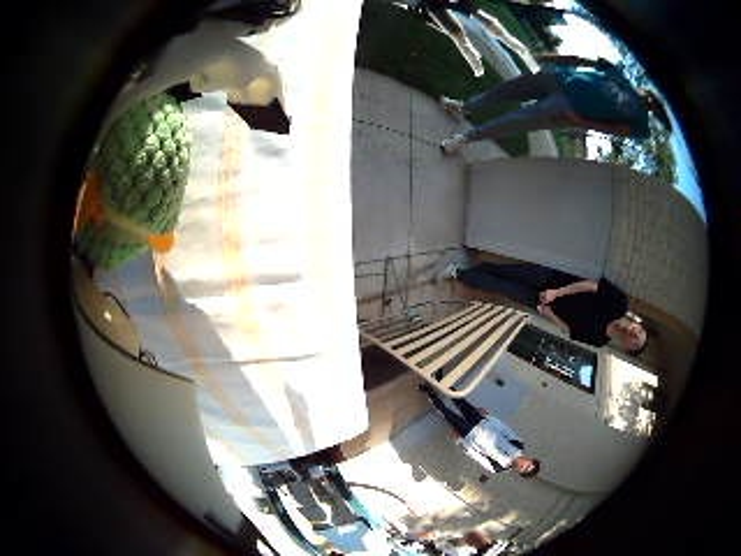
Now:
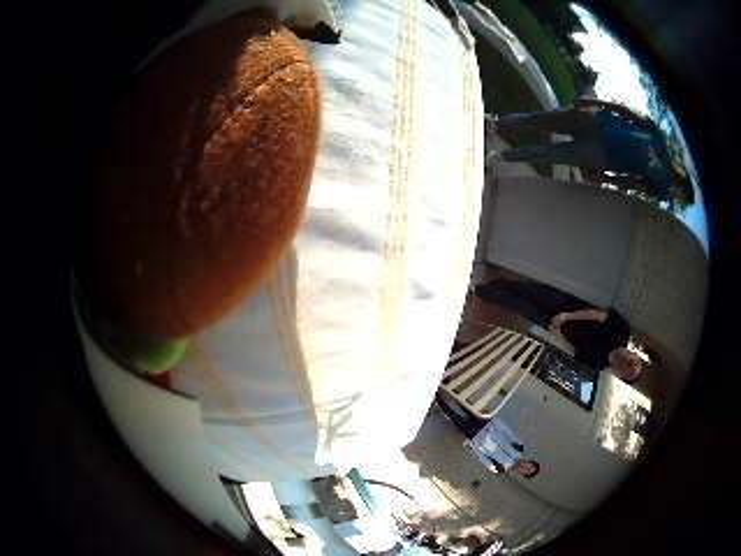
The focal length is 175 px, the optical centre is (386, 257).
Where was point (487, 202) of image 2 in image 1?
[458, 189]
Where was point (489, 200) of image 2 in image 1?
[463, 187]
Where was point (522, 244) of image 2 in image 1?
[499, 225]
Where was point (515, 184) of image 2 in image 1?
[486, 167]
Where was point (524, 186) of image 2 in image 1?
[496, 168]
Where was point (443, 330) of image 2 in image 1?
[312, 213]
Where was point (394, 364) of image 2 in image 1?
[240, 245]
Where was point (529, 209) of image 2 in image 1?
[503, 190]
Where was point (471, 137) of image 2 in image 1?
[331, 41]
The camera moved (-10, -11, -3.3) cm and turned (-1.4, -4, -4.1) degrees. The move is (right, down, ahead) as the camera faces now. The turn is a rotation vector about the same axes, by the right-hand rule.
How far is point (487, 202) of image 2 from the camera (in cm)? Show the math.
Match in image 1: (458, 189)
Lens distortion: too large to triangulate
Depth: about 135.8 cm
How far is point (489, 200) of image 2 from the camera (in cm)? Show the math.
Match in image 1: (463, 187)
Lens distortion: too large to triangulate
Depth: about 136.6 cm
